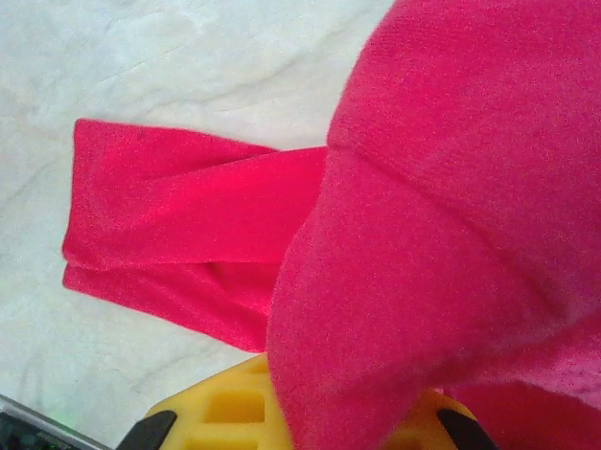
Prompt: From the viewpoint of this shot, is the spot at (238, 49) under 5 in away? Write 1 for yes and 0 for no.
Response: 0

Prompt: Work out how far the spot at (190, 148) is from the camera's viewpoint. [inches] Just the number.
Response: 12.6

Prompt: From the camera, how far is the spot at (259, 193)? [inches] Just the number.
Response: 11.3

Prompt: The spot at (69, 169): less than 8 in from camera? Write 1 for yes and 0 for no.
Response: 0

